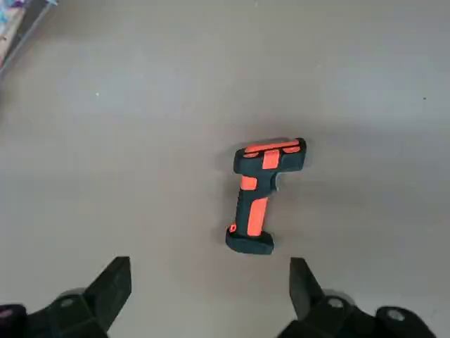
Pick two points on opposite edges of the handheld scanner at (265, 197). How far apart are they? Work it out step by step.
Physical size: about 18.0 cm
Edge pixels: (259, 254), (271, 142)
Apparent size = sqrt((271 - 259)^2 + (254 - 142)^2) = 113 px
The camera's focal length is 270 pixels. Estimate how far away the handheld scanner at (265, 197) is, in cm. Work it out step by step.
Depth = focal length * physical size / apparent size = 270 * 18.0 / 113 = 43.0 cm
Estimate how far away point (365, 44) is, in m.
0.405
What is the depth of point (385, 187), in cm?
45.4
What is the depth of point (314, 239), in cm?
47.7
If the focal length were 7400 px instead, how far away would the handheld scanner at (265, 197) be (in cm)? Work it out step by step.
Depth = focal length * physical size / apparent size = 7400 * 18.0 / 113 = 1178.8 cm
